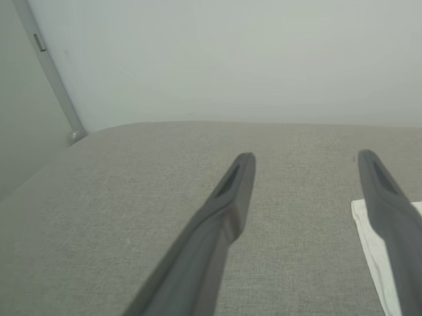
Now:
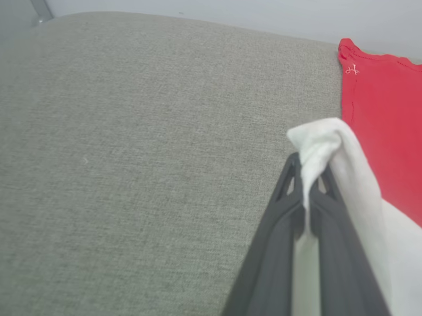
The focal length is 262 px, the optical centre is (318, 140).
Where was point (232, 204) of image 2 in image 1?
[233, 260]
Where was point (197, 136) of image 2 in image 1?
hidden
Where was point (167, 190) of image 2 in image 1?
hidden
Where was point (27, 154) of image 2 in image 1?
[86, 241]
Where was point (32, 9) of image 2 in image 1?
[67, 125]
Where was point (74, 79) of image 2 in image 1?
[114, 182]
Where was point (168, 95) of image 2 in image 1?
[184, 186]
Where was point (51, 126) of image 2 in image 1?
[101, 219]
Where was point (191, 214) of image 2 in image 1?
hidden
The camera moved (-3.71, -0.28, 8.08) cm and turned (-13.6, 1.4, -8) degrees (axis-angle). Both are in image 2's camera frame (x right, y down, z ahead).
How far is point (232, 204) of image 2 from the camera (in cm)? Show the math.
Match in image 1: (233, 260)
Lens distortion: small
With the camera's turn undone = (233, 260) rotated by (13.6, -1.4, 8) degrees = (221, 180)
Parallax in y = 180 − 204 = -24 px
Pixels from centre = 180 − 140 = 40 px
Depth = (focal length × move down − pixels from centre × move ahead) / parallax = (262 × (-0.28) − 40 × 8.08) / (-24) = (-73.36 − 323.2) / (-24) = -396.56 / (-24) = 16.5 cm
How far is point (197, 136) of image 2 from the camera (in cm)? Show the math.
Match in image 1: hidden, so can't triangulate
Depth ≈ 20.5 cm
